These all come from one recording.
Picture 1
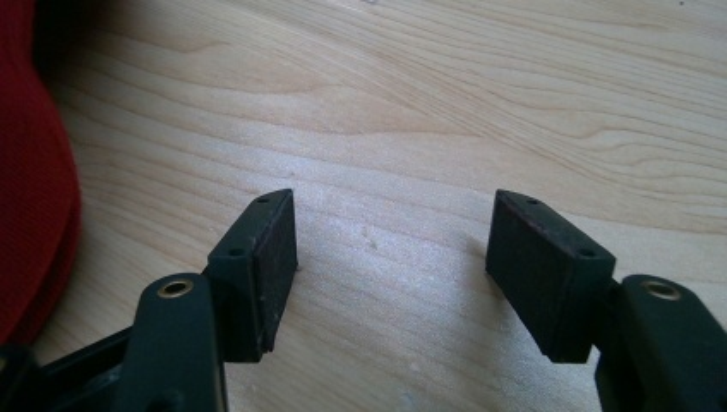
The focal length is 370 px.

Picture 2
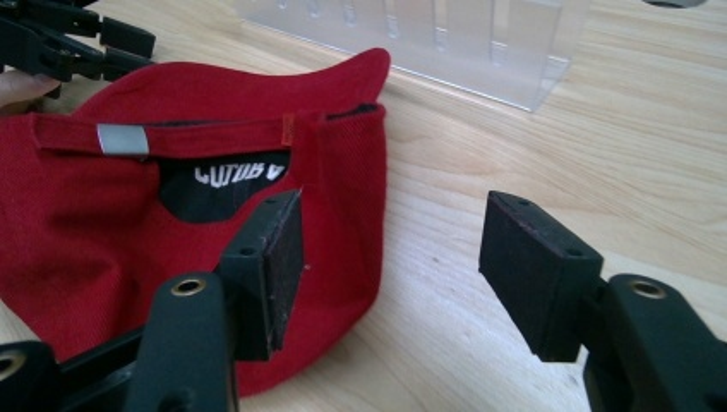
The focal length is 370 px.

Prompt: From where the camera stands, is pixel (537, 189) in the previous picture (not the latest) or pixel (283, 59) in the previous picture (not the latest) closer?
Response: From the camera's viewpoint, the closer of pixel (537, 189) in the previous picture (not the latest) and pixel (283, 59) in the previous picture (not the latest) is pixel (537, 189) in the previous picture (not the latest).

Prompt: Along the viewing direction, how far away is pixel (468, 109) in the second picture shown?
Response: From the look of it, pixel (468, 109) in the second picture shown is 242 millimetres from the camera.

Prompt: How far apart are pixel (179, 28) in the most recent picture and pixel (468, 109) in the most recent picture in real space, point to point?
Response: A string stretched from pixel (179, 28) in the most recent picture to pixel (468, 109) in the most recent picture would measure 312 millimetres.

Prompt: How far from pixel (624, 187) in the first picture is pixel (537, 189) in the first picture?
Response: Taking depth into account, pixel (537, 189) in the first picture and pixel (624, 187) in the first picture are 29 millimetres apart.

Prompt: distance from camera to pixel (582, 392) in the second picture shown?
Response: From the look of it, pixel (582, 392) in the second picture shown is 137 millimetres from the camera.

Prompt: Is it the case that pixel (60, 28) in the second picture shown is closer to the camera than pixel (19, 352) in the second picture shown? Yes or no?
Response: No

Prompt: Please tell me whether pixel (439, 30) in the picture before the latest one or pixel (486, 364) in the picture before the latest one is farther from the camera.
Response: Out of pixel (439, 30) in the picture before the latest one and pixel (486, 364) in the picture before the latest one, the one further from the camera is pixel (439, 30) in the picture before the latest one.

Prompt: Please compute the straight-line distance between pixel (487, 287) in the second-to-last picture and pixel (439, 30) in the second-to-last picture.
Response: The actual distance between pixel (487, 287) in the second-to-last picture and pixel (439, 30) in the second-to-last picture is close to 112 millimetres.

